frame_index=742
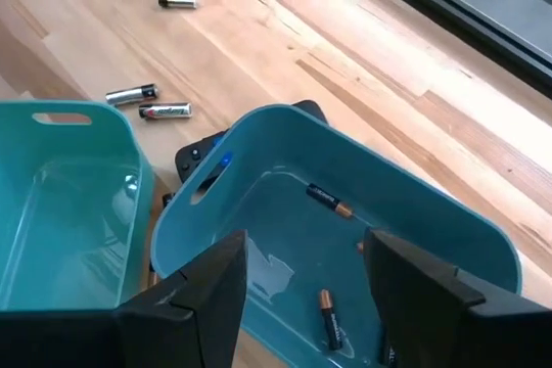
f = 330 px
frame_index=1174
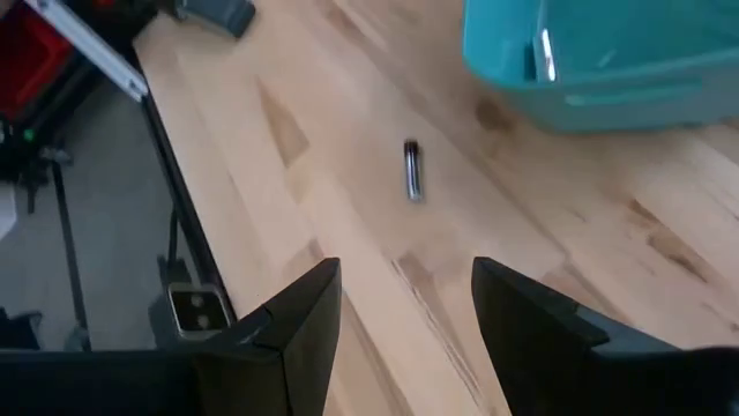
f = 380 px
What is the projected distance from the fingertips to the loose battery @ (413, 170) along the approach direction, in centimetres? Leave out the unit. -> 15.8
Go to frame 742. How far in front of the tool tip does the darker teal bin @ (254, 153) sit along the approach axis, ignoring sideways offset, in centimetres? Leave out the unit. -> 16.4
